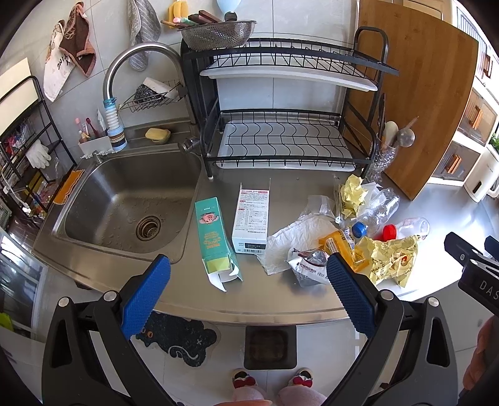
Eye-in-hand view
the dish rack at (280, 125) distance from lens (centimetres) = 56.9
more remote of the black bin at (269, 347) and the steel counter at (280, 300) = black bin
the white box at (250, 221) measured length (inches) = 4.9
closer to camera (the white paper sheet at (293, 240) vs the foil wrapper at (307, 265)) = foil wrapper
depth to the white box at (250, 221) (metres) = 0.333
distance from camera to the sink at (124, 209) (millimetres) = 729
